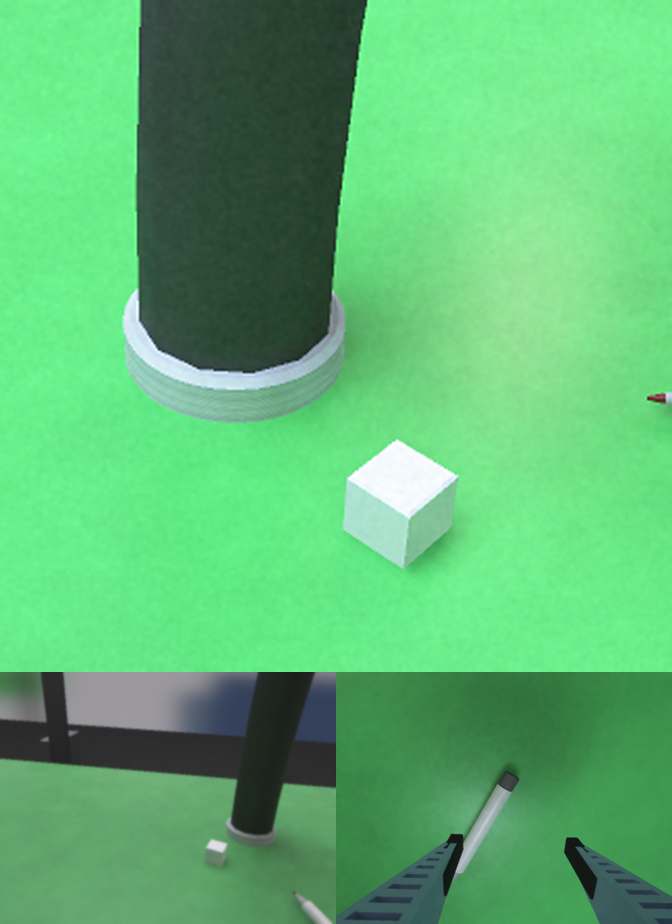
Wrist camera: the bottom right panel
How far does the camera sit from the marker @ (486, 820)? A rough figure will do.
I'd estimate 17 cm.

Determine whether the surface at (400, 763) is located at a distance greater than 40 cm from the camera. Answer yes or no.
No

camera to the surface at (340, 876) distance pls
A rough figure will do.
The camera is 19 cm from the surface at (340, 876).

Need depth of the surface at (566, 811) from the camera. A rough figure will do.
Roughly 18 cm from the viewpoint.

